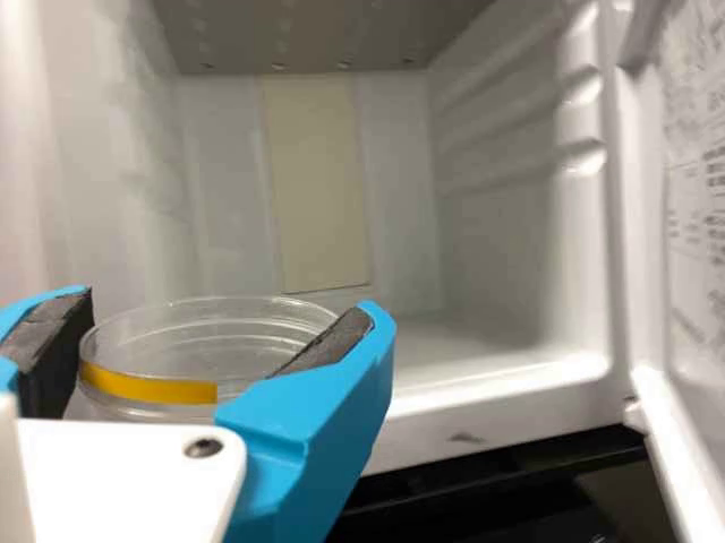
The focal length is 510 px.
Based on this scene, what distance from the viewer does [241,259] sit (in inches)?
20.73

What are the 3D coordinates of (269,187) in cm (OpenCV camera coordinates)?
(-9.5, -8.5, 52.1)

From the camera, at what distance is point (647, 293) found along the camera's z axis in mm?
279

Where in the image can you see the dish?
(146, 386)

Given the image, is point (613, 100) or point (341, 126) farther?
point (341, 126)

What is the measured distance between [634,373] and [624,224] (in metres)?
0.08

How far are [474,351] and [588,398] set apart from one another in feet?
0.30

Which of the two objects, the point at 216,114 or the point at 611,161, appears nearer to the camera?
the point at 611,161

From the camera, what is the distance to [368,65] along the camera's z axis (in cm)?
50.6

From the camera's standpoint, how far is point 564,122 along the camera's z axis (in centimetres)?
32.7

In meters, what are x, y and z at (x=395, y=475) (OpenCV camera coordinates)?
(0.019, 0.114, 0.283)

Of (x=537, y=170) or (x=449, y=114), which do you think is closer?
(x=537, y=170)

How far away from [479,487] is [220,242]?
1.156ft

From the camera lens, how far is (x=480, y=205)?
0.46m

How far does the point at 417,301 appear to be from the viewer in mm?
546

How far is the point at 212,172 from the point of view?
0.52m

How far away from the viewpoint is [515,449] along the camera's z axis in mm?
297

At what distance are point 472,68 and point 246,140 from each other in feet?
0.75
